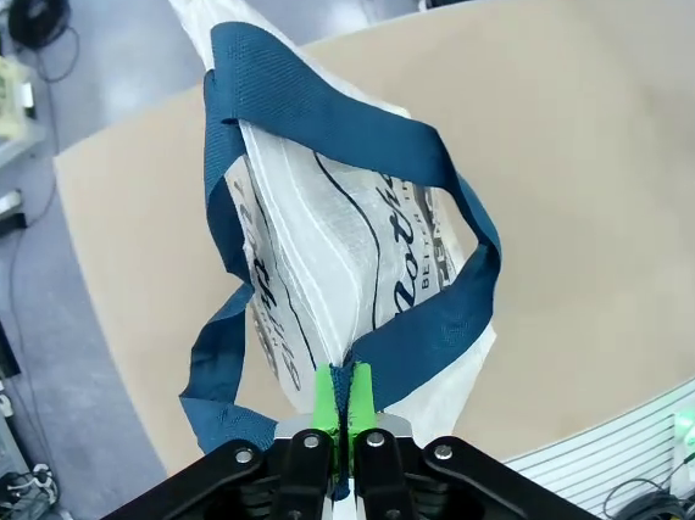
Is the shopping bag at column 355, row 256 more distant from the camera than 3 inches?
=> yes
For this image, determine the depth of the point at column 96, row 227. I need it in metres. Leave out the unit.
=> 0.537
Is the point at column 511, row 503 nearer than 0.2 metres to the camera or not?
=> yes
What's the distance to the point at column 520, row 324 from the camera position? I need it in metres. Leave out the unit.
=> 0.521
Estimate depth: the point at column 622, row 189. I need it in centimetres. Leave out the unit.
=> 48.9
